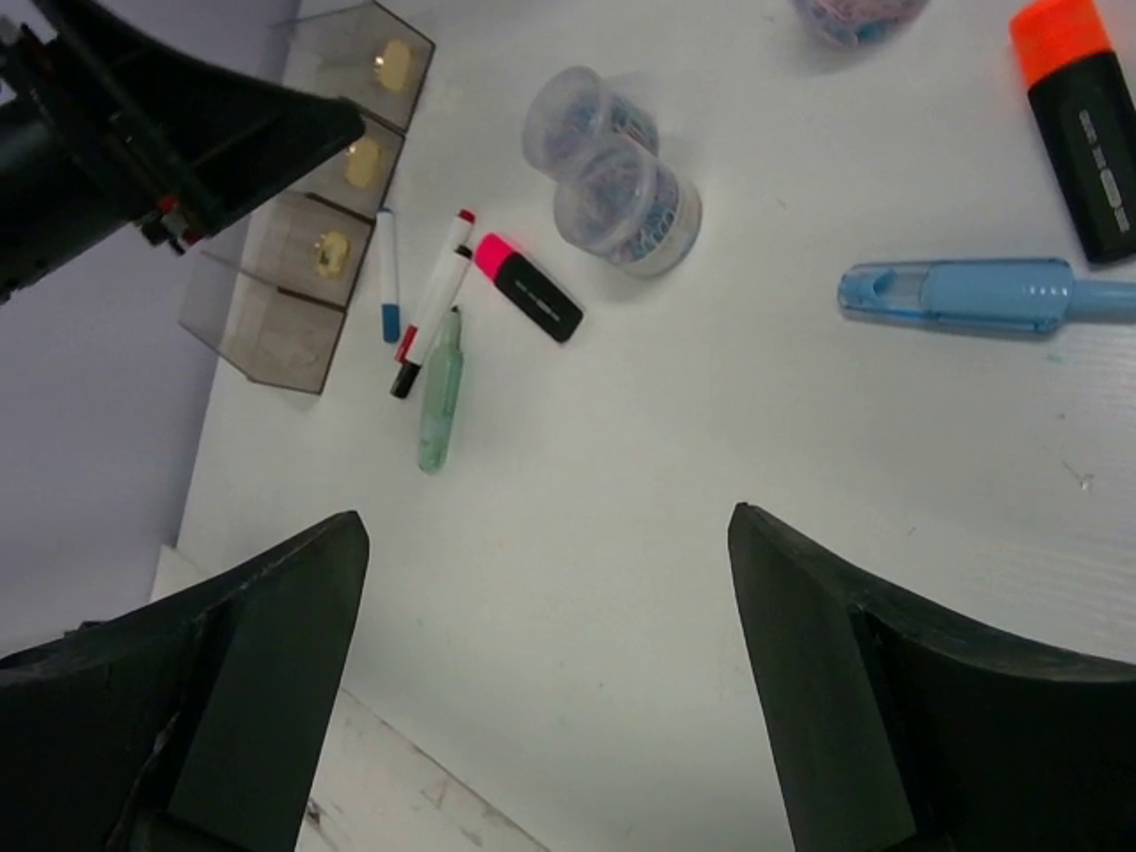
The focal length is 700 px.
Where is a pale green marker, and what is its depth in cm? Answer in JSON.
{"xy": [448, 362], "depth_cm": 48.0}
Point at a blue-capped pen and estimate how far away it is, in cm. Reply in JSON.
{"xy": [1016, 297], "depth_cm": 25.1}
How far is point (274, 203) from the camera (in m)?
0.749
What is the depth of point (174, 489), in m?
0.804
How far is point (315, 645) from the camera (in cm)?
11.9
